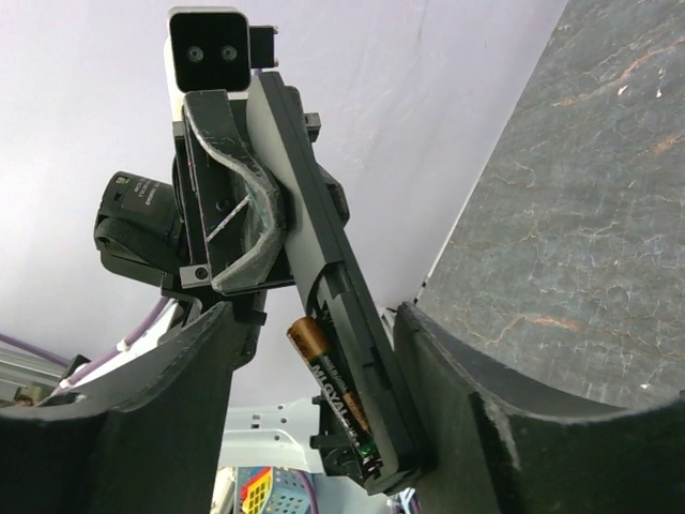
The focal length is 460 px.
Q1. teleop check: sideways distance from claw to the thin battery?
A1. Close to 2 millimetres to the left.

